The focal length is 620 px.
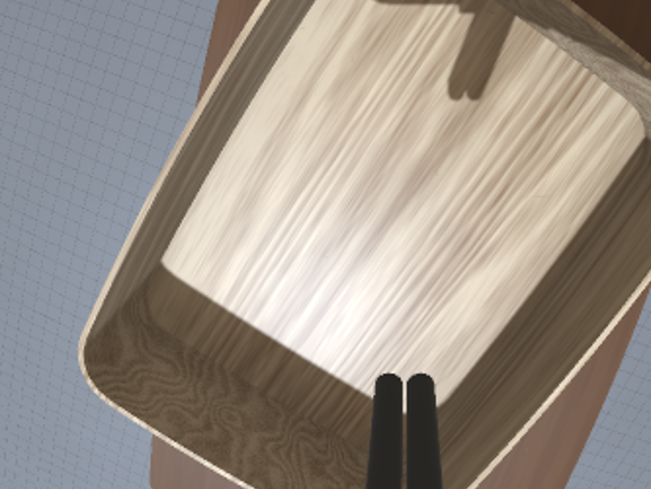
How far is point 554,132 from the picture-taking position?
28.9cm

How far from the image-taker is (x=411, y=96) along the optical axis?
29.3 centimetres

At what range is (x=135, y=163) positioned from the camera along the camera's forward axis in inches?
12.78

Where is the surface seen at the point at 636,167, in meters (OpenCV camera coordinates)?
(0.158, -0.039, 0.285)

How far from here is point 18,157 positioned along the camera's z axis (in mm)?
333

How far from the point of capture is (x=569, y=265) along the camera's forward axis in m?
0.298

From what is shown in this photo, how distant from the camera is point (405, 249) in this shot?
0.315 metres

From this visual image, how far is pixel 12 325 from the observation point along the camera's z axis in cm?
36.5

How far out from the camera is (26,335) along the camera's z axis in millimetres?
366
